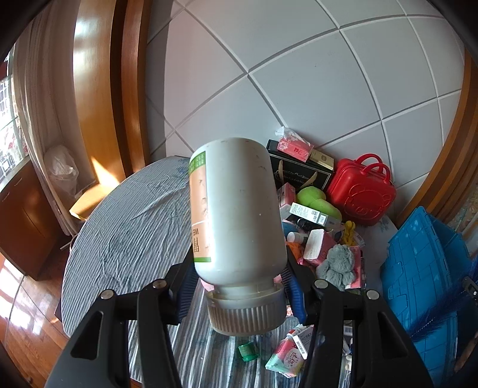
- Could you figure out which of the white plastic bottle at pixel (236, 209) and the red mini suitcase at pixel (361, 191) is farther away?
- The red mini suitcase, it's more distant.
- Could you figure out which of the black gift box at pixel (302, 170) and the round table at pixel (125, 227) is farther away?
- The black gift box, it's more distant.
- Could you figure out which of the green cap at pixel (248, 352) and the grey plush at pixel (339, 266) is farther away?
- The grey plush, it's more distant.
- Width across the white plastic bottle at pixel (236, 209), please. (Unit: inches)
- It's about 2 in across.
